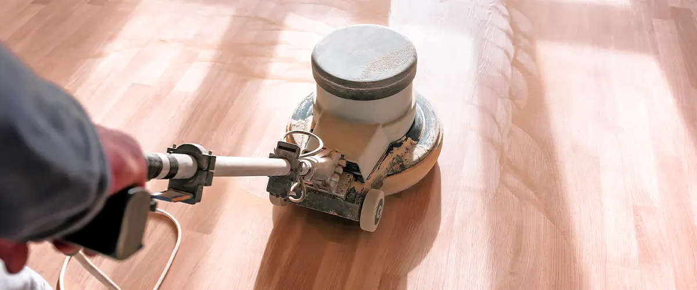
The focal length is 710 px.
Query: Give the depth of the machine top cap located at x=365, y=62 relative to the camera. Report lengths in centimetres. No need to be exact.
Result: About 154 cm.
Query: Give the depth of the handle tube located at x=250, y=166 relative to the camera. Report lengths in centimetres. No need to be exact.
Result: About 122 cm.
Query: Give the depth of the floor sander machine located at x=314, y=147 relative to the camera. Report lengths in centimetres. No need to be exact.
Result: About 156 cm.
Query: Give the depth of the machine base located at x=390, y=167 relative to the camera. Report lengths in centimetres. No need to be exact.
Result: About 165 cm.
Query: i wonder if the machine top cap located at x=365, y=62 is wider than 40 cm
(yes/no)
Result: No.
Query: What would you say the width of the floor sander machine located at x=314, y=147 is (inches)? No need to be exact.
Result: Something like 16 in.
